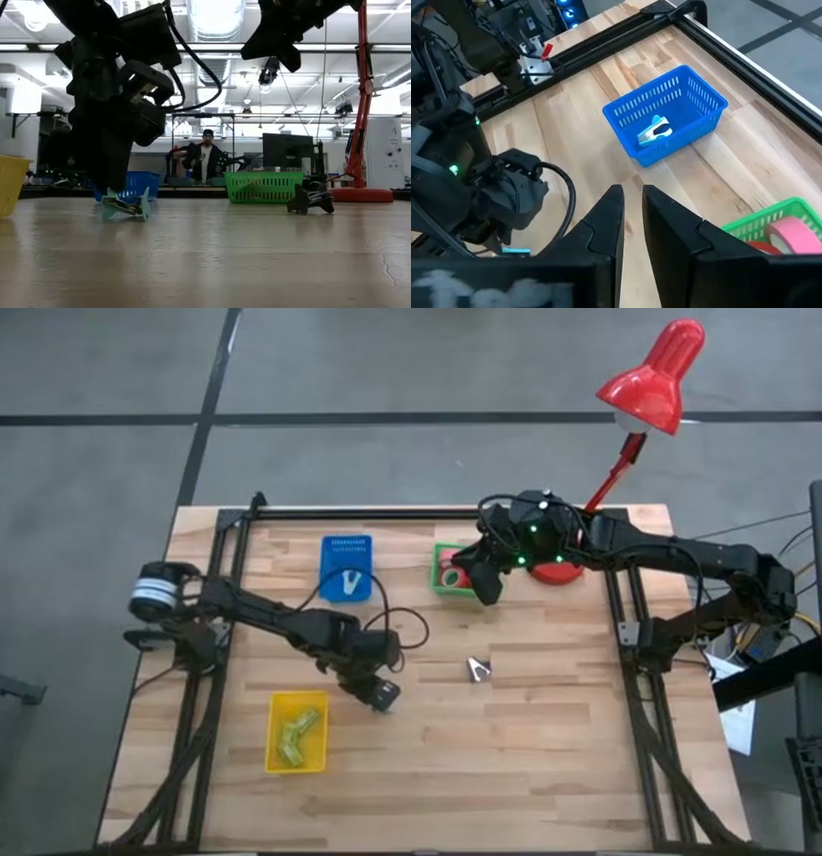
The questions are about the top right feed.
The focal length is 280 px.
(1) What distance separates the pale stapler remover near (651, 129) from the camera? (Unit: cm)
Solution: 45 cm
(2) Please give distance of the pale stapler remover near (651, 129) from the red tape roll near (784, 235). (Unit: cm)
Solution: 24 cm
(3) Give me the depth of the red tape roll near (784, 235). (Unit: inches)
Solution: 11 in
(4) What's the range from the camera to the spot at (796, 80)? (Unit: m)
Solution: 1.54 m
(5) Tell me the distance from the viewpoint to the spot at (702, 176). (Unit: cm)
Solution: 39 cm
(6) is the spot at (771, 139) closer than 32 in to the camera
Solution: yes
